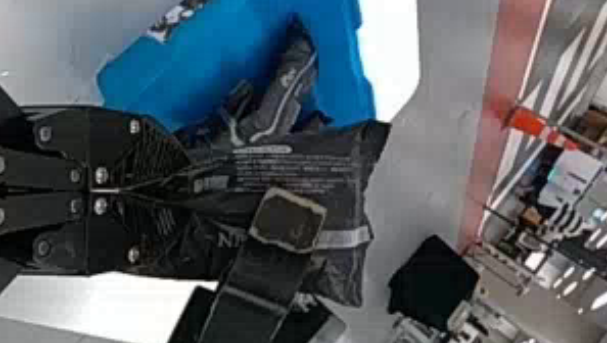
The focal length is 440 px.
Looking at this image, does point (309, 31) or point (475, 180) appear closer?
point (309, 31)

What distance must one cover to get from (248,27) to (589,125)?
957.1cm

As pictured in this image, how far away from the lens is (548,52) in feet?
14.760

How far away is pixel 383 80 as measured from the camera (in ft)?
2.214

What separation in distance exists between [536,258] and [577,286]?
2.560 ft

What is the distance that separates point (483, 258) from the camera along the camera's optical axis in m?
7.030

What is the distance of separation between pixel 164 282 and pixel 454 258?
4809mm

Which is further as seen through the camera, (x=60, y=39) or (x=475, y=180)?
(x=475, y=180)

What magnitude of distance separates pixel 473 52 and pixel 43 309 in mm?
3141

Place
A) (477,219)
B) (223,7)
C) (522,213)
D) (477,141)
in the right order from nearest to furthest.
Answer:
(223,7) → (477,141) → (477,219) → (522,213)

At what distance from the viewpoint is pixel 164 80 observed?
392mm

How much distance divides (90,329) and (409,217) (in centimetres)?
386.5

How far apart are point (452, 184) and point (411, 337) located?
2.493m

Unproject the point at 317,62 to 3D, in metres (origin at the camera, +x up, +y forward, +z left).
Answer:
(0.117, 0.477, -0.016)

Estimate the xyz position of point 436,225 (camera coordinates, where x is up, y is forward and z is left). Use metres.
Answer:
(-0.627, 5.009, -1.537)

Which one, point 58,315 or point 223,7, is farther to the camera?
point 58,315

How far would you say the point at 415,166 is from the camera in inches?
137.28

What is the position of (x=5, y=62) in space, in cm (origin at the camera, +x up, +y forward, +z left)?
(7.1, 30.1, 19.4)

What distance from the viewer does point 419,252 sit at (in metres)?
4.870

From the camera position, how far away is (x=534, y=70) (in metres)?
4.486

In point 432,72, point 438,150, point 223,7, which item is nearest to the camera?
point 223,7

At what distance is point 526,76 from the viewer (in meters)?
4.416

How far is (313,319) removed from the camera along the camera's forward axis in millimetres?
2712
